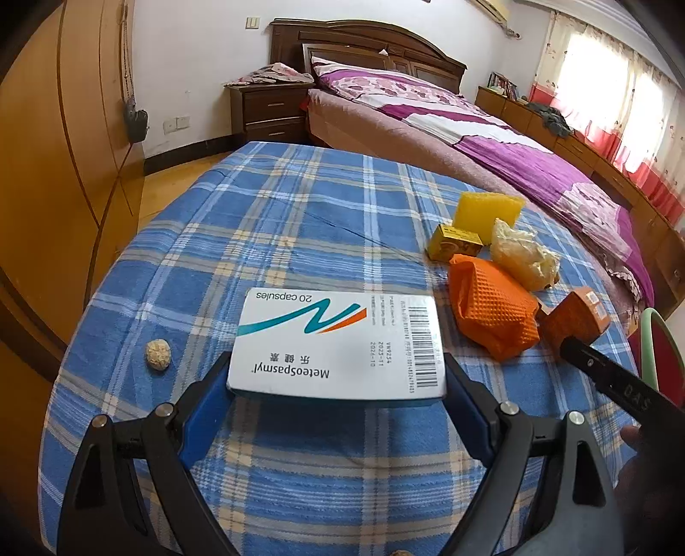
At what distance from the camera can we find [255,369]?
95mm

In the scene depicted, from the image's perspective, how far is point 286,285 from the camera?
173mm

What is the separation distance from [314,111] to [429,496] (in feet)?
5.395

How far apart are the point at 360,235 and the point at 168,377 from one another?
0.580 feet

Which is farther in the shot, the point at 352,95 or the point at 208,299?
the point at 352,95

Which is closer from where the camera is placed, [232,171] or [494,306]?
[494,306]

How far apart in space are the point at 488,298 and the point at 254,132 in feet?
5.151

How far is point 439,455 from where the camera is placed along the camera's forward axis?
0.111m

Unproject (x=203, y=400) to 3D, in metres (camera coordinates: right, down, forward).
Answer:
(-0.047, 0.040, 0.075)

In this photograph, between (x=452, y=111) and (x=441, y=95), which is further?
(x=441, y=95)

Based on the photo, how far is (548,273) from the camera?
0.532 ft

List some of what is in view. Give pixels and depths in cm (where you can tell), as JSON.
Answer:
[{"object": "purple quilt", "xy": [492, 137]}, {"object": "nightstand", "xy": [270, 109], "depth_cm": 124.7}, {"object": "blue plaid tablecloth", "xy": [278, 223], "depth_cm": 21.5}, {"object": "wooden wardrobe", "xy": [52, 171]}, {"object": "white MeteoSpasmyl capsule box", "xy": [338, 342], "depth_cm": 10.4}, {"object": "walnut", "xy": [157, 354], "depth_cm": 11.7}]

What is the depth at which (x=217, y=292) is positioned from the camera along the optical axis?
161 mm

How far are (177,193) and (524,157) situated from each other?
71.23 inches

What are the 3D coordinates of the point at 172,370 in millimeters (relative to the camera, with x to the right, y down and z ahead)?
(-95, 50, 122)

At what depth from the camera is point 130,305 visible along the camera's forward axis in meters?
0.140

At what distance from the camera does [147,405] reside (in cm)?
10.4

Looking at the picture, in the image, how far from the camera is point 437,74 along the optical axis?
6.009 ft
